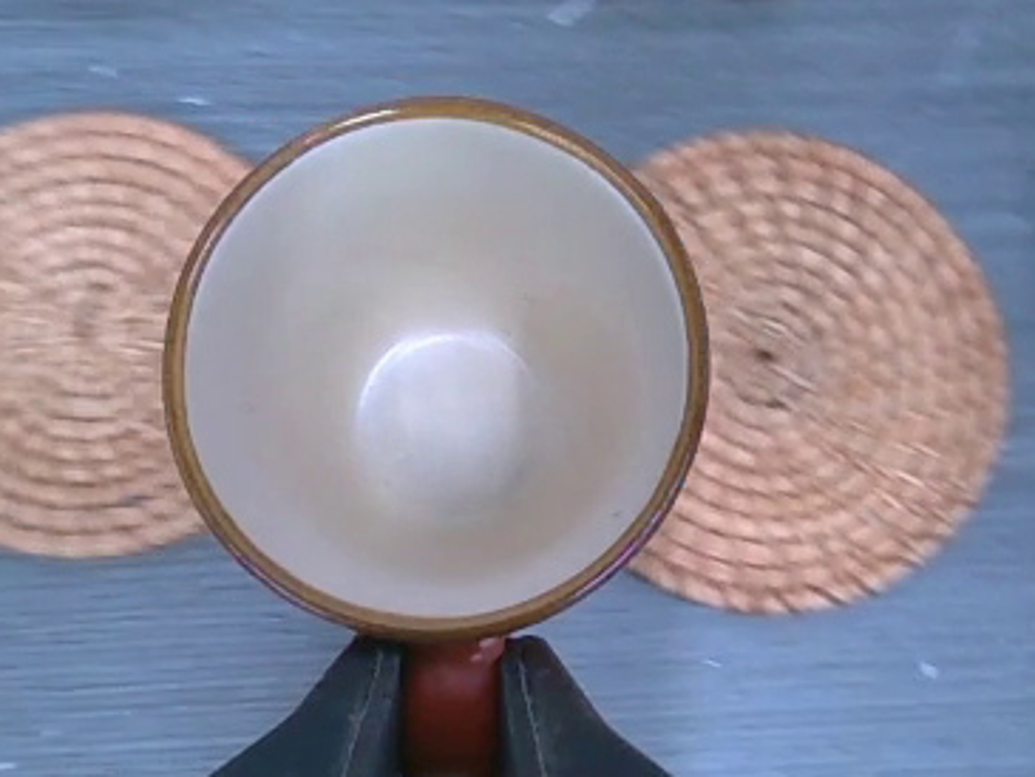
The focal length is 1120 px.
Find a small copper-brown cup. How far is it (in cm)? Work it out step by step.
Position in the image: (435, 375)
Endpoints: (292, 600), (579, 137)
Apparent size = sqrt((579 - 292)^2 + (600 - 137)^2) = 545 px
Real size: about 6.3 cm
Distance from the camera = focal length * real size / apparent size = 1120 * 6.3 / 545 = 12.9 cm
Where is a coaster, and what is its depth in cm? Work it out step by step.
Position in the image: (857, 327)
Endpoints: (819, 604), (829, 144)
Apparent size = sqrt((829 - 819)^2 + (604 - 144)^2) = 460 px
Real size: about 10.2 cm
Distance from the camera = focal length * real size / apparent size = 1120 * 10.2 / 460 = 24.8 cm
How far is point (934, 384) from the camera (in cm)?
24.1
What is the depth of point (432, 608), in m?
0.128
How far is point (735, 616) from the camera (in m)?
0.239
